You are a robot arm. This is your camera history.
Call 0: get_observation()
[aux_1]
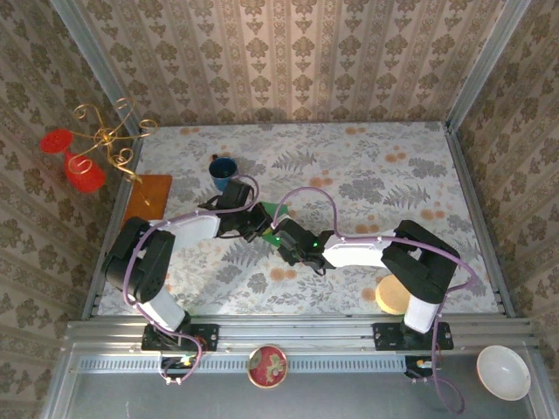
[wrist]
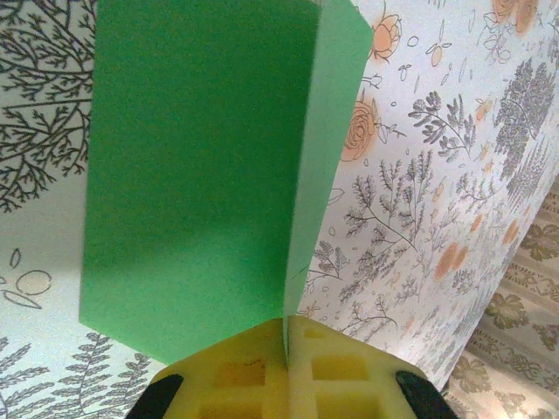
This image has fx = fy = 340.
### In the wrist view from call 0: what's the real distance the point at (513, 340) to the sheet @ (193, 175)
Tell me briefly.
Just about 70.3cm.

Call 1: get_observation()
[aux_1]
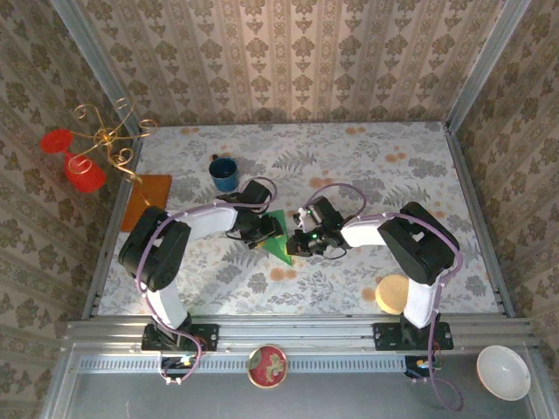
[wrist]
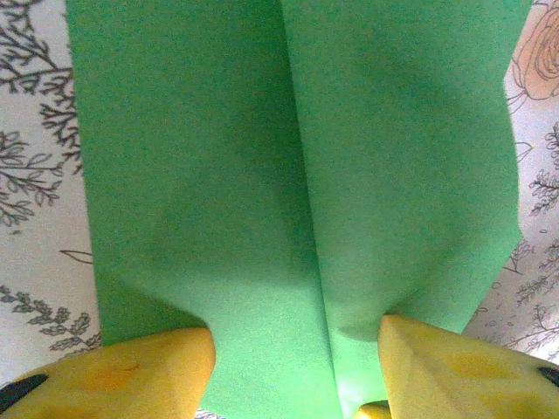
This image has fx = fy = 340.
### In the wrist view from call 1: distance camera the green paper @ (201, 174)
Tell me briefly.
The depth is 7.2cm.

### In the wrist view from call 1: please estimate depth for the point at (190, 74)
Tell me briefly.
Roughly 6.3cm from the viewpoint.

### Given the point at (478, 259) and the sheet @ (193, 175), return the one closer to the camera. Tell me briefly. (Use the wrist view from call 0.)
Should be the sheet @ (193, 175).

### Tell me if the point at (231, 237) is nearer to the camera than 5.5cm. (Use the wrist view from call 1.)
no

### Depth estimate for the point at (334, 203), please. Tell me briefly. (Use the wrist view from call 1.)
The point at (334, 203) sits about 8.5cm away.

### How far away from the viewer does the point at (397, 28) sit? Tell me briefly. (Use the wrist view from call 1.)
It's about 7.3cm away.

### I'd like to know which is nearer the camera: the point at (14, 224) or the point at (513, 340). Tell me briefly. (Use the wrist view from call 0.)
The point at (14, 224) is closer.

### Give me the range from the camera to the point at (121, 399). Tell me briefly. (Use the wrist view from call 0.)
That's 11.9cm.

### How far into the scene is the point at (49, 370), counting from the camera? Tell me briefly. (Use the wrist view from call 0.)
Close to 9.7cm.

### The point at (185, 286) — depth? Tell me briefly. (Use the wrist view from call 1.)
Depth: 8.1cm.

